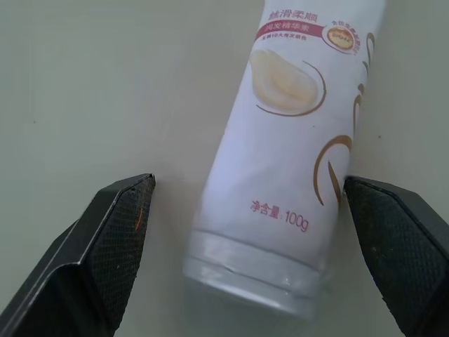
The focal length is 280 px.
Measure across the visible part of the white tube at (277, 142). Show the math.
True span ~ 4.0 cm
Opposite edges: (225, 130), (348, 160)
Apparent span = sqrt((348 - 225)**2 + (160 - 130)**2) = 127 px
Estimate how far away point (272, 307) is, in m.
0.072
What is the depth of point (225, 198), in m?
0.081
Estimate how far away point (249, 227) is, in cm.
7.6
